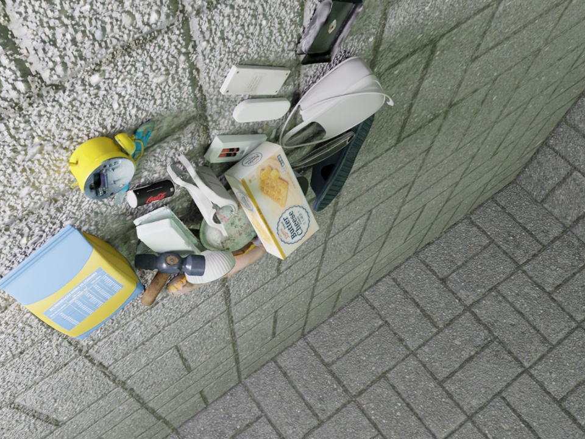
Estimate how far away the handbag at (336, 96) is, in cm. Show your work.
Opposite edges: (279, 140), (380, 83)
Real span: about 22.6 cm
Span in pixels = sqrt((380 - 279)^2 + (140 - 83)^2) = 116 px
Focal length: about 560 px
Depth = focal length * real span / span in pixels = 560 * 22.6 / 116 = 109.1 cm
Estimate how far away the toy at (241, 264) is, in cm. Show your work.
Opposite edges: (167, 291), (264, 248)
Real span: about 25.6 cm
Span in pixels = sqrt((264 - 167)^2 + (291 - 248)^2) = 106 px
Depth = focal length * real span / span in pixels = 560 * 25.6 / 106 = 135.2 cm
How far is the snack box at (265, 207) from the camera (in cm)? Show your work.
Opposite edges: (248, 154), (299, 246)
Real span: about 20.1 cm
Span in pixels = sqrt((299 - 248)^2 + (246 - 154)^2) = 105 px
Depth = focal length * real span / span in pixels = 560 * 20.1 / 105 = 107.2 cm
